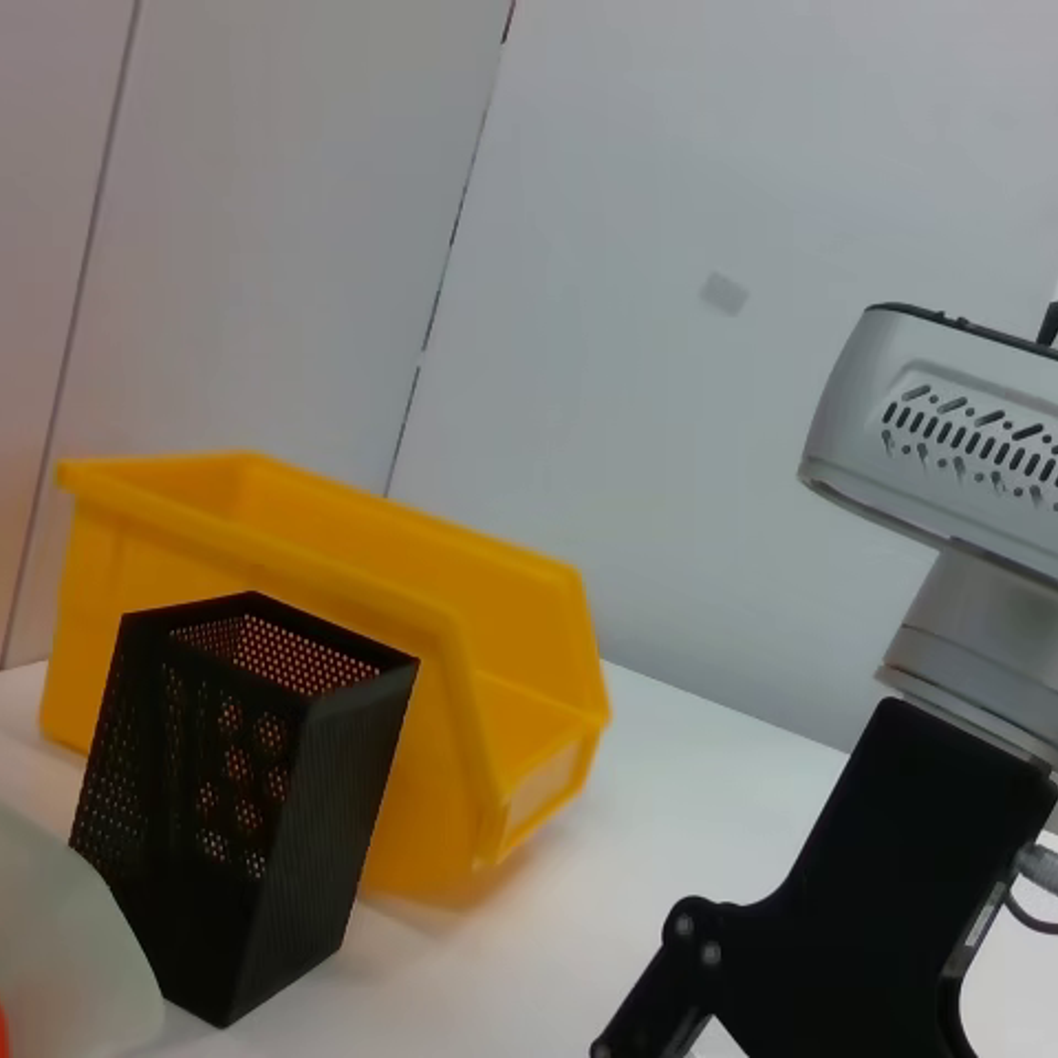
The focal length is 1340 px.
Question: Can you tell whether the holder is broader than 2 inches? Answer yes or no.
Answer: Yes.

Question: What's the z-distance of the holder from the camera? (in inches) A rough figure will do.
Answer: 16

